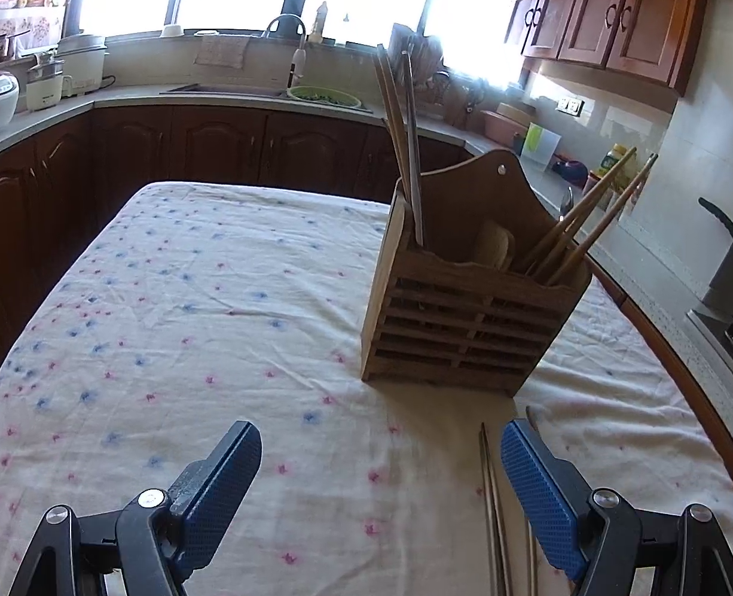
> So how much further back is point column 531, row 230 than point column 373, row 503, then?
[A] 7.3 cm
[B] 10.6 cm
[A] 7.3 cm
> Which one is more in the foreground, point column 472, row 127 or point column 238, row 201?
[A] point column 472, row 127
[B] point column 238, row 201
[B] point column 238, row 201
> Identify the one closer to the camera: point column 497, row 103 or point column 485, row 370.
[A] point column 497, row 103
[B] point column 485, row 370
[B] point column 485, row 370
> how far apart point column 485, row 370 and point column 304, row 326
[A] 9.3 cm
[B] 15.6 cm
[B] 15.6 cm
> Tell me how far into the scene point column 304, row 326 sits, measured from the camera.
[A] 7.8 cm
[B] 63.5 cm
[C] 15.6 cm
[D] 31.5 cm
[D] 31.5 cm
